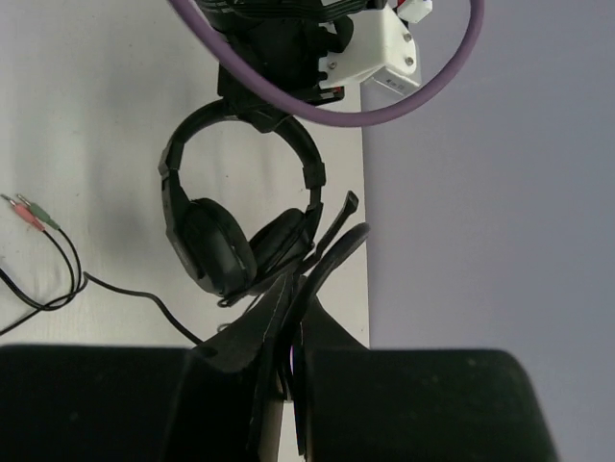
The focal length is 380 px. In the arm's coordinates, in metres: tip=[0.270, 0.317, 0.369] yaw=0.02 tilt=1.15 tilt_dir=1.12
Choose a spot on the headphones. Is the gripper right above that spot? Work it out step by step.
Headphones: pixel (226, 241)
Spot straight below the gripper: (68, 264)
Error right in the image ≈ 0.066 m
Error up in the image ≈ 0.023 m
Image right, in the arm's axes = (cos(yaw), sin(yaw)) = (cos(0.02), sin(0.02)) = (1.000, 0.020)
Image up, in the arm's axes = (-sin(yaw), cos(yaw)) = (-0.020, 1.000)
Move = error right · image right + error up · image up = 0.066 · (1.000, 0.020) + 0.023 · (-0.020, 1.000) = (0.066, 0.024) m
New position = tip + move = (0.270, 0.317) + (0.066, 0.024) = (0.336, 0.341) m
Length of the move = √(0.066² + 0.024²) = 0.070 m
Lined up (within 0.02 m)? 0.070 ≥ 0.02, so no
